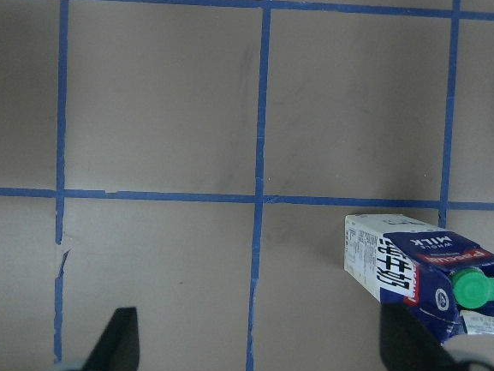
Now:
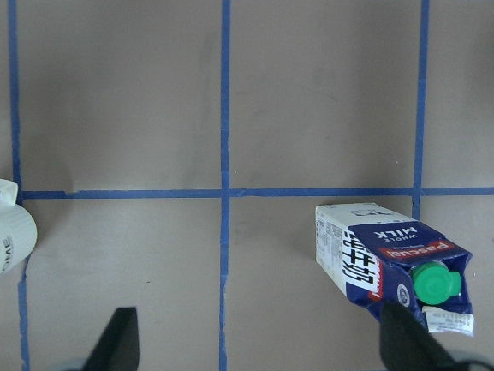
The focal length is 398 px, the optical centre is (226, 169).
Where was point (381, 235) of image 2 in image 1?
[417, 242]
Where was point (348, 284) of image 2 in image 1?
[382, 289]
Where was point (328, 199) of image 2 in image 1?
[357, 208]
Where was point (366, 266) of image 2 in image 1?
[401, 271]
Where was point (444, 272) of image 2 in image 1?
[482, 277]
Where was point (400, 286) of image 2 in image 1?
[438, 290]
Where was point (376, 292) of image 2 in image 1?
[411, 297]
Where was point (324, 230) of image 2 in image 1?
[355, 237]
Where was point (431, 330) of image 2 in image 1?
[469, 332]
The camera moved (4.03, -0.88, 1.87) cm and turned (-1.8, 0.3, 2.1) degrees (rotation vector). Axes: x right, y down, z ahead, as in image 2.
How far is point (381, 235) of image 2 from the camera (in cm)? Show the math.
Same point in image 1: (417, 242)
Lens distortion: small
With the camera's turn undone = (417, 242) rotated by (1.8, -0.3, -2.1) degrees = (416, 222)
Parallax in x = 416 - 381 = 35 px
Pixels from centre = 416 - 226 = 190 px
Depth = (focal length × move right - pixels from centre × move ahead) / parallax = (398 × 4.03 - 190 × 1.87) / 35 = (1603.94 - 355.3) / 35 = 1248.64 / 35 = 35.7 cm
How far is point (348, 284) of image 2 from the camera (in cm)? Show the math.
Same point in image 1: (382, 289)
Lens distortion: small
With the camera's turn undone = (382, 289) rotated by (1.8, -0.3, -2.1) degrees = (382, 270)
Parallax in x = 382 - 348 = 34 px
Pixels from centre = 382 - 226 = 156 px
Depth = (focal length × move right - pixels from centre × move ahead) / parallax = (398 × 4.03 - 156 × 1.87) / 34 = (1603.94 - 291.72) / 34 = 1312.22 / 34 = 38.6 cm
